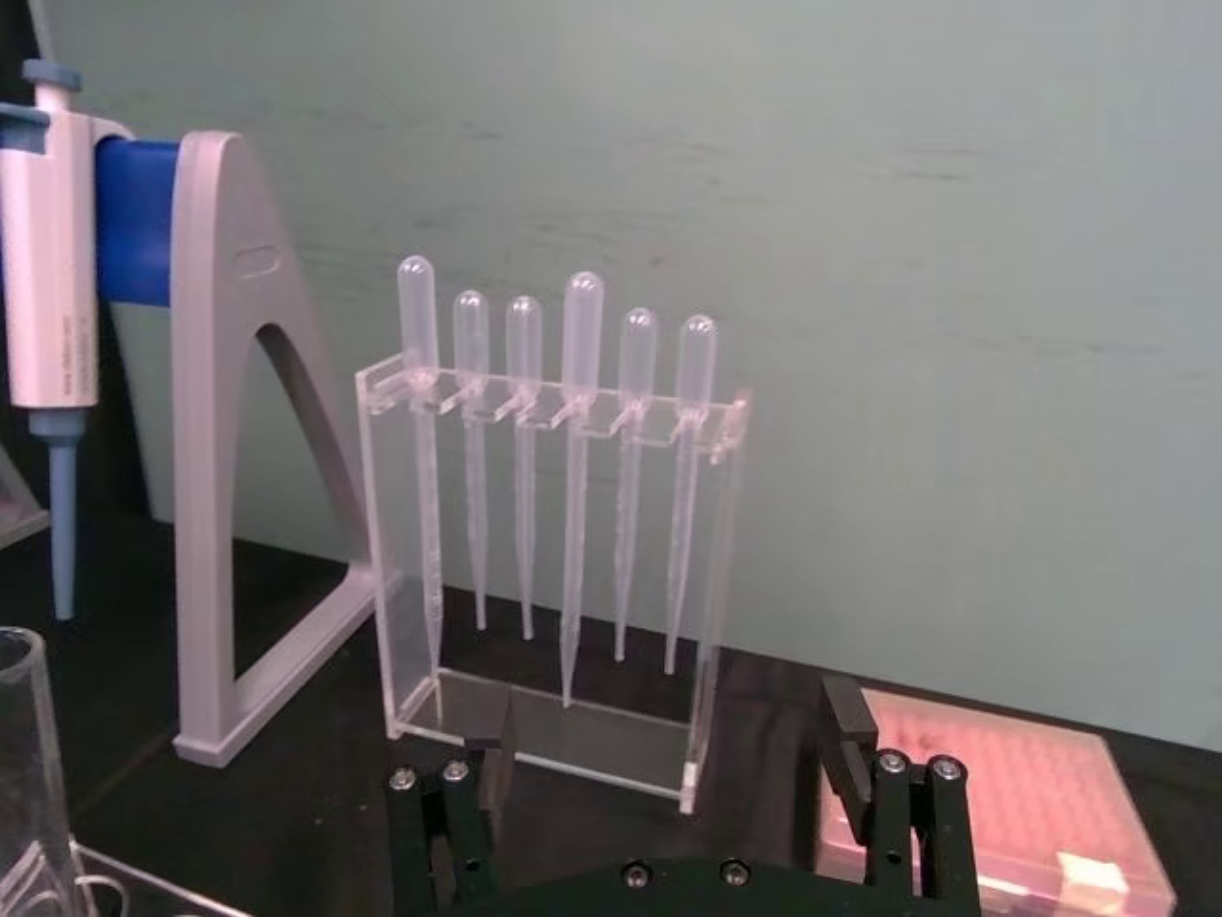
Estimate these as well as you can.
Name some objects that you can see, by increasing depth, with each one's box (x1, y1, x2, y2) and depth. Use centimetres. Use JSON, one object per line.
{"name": "pink pipette tip box", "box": [817, 690, 1176, 917], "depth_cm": 27.7}
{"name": "plastic transfer pipette", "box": [664, 315, 716, 674], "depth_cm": 27.8}
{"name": "plastic transfer pipette", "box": [615, 308, 657, 661], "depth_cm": 28.3}
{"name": "plastic transfer pipette", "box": [559, 271, 603, 707], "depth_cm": 28.6}
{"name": "white blue micropipette", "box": [0, 61, 97, 621], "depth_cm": 29.6}
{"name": "plastic transfer pipette", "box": [506, 296, 542, 640], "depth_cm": 29.6}
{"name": "plastic transfer pipette", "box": [397, 256, 443, 672], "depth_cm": 29.7}
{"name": "plastic transfer pipette", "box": [453, 290, 489, 630], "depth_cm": 30.0}
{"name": "grey pipette stand", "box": [170, 132, 374, 766], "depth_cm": 32.1}
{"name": "clear acrylic rack", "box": [355, 355, 750, 814], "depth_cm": 34.6}

